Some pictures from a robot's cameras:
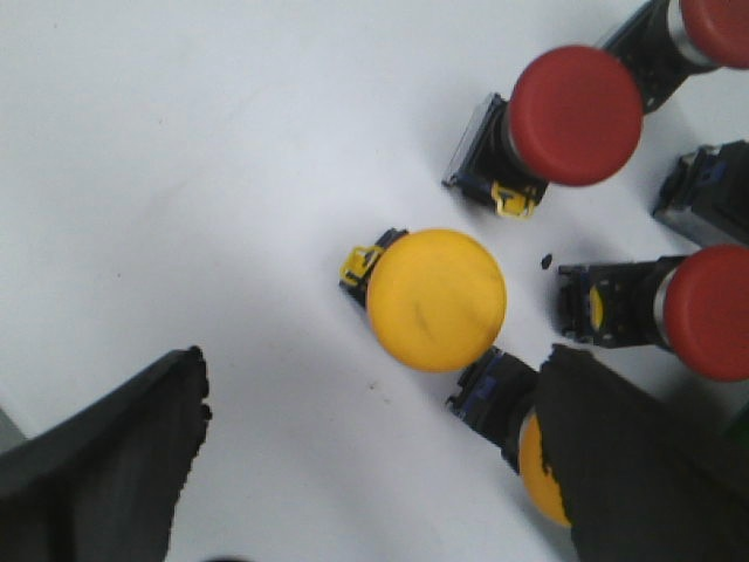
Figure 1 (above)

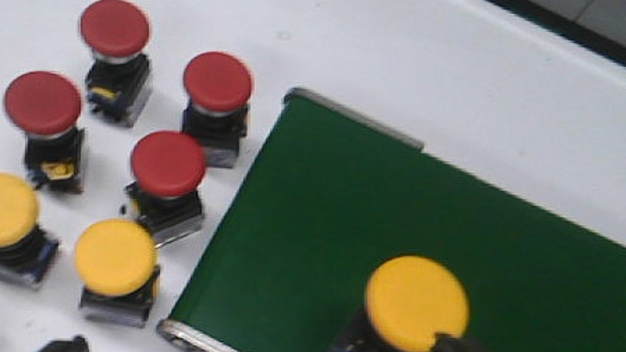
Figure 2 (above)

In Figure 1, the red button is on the right.
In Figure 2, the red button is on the left.
